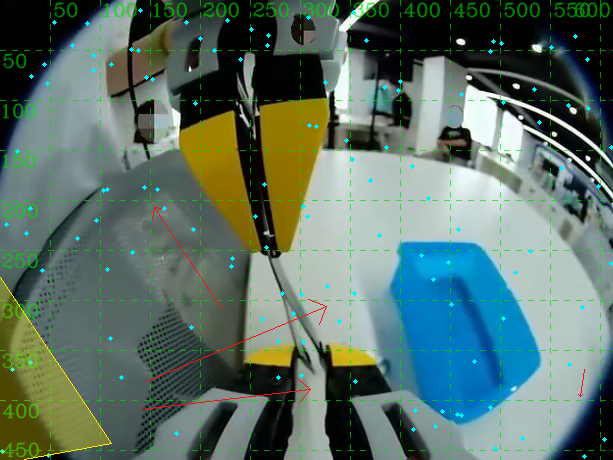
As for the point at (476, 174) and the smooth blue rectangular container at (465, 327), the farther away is the point at (476, 174).
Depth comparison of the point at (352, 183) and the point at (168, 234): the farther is the point at (352, 183).
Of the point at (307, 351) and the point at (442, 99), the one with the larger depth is the point at (442, 99).
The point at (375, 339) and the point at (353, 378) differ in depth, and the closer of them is the point at (353, 378).
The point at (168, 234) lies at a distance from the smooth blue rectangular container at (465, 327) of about 325 mm.
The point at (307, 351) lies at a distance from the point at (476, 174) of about 1058 mm.
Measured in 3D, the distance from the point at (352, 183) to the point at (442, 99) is 3904 mm.
